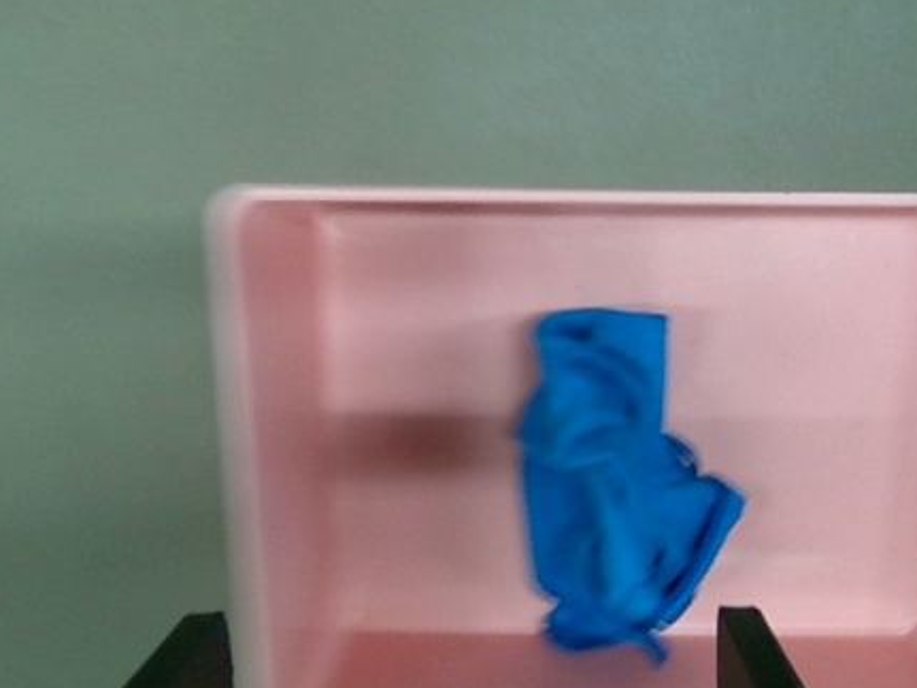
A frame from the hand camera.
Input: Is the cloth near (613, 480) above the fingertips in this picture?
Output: Yes.
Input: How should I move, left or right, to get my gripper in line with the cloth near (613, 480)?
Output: I'm going with right.
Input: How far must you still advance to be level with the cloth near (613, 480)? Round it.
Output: Roughly 0.17m.
